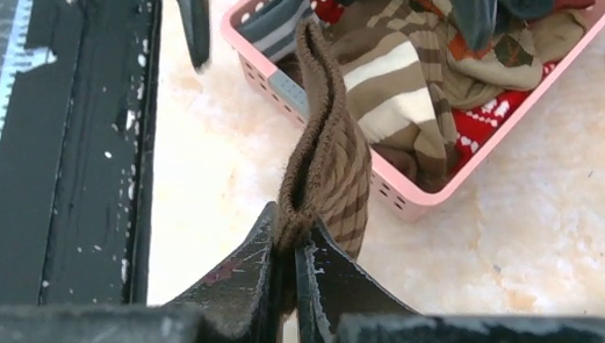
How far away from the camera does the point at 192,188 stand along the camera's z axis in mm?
409

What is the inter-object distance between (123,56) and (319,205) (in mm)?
397

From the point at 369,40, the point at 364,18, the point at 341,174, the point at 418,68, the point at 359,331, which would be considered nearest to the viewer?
the point at 359,331

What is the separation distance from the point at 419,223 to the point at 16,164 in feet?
1.083

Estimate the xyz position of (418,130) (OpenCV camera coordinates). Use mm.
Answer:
(78, -27, 334)

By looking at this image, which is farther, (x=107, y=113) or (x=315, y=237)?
(x=107, y=113)

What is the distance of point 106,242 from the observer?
392mm

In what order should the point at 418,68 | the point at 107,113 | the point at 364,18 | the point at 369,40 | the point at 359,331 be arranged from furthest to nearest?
1. the point at 107,113
2. the point at 364,18
3. the point at 369,40
4. the point at 418,68
5. the point at 359,331

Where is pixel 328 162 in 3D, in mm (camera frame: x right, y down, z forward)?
(6, -2, 116)

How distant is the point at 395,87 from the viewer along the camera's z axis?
0.330 metres

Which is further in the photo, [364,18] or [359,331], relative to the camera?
[364,18]

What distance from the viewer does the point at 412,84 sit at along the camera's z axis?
327mm

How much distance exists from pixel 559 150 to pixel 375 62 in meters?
0.190

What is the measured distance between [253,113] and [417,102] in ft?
0.526

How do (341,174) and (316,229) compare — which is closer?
(316,229)

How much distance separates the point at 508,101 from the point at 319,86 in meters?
0.304

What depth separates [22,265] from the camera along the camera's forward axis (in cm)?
38.1

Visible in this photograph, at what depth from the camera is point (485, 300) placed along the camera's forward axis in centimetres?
37.5

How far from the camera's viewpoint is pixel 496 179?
41.0 centimetres

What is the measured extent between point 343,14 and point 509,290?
0.255 m

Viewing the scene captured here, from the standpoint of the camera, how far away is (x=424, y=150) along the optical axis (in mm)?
339

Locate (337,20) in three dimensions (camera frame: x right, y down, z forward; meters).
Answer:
(0.031, -0.134, 0.440)

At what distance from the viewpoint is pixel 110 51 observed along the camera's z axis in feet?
1.492
